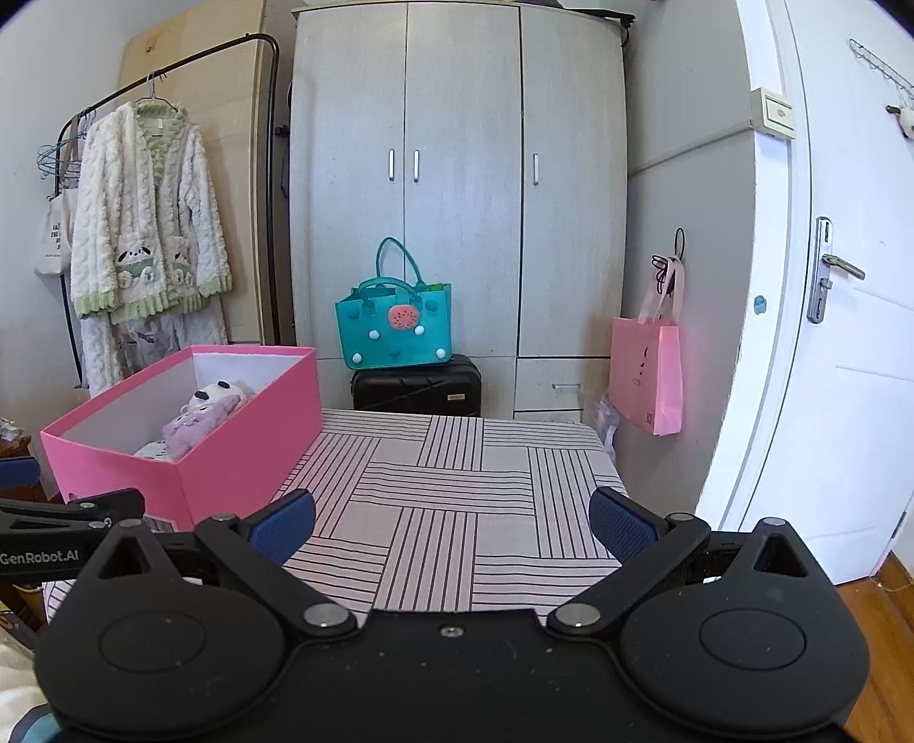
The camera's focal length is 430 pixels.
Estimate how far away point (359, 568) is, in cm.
31.7
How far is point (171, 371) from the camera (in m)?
0.47
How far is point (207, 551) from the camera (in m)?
0.07
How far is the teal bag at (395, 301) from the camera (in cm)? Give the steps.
Physical size ≈ 30.2 cm
Endpoints: (335, 305), (450, 298)
Apparent size = √((450 − 335)² + (305 − 298)²) = 115 px
Distance = focal length × physical size / apparent size = 430 × 30.2 / 115 = 112.9 cm
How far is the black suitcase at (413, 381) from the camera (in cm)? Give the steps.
Physical size ≈ 34.8 cm
Endpoints: (352, 378), (481, 386)
Apparent size = √((481 − 352)² + (386 − 378)²) = 129 px
Distance = focal length × physical size / apparent size = 430 × 34.8 / 129 = 116.0 cm
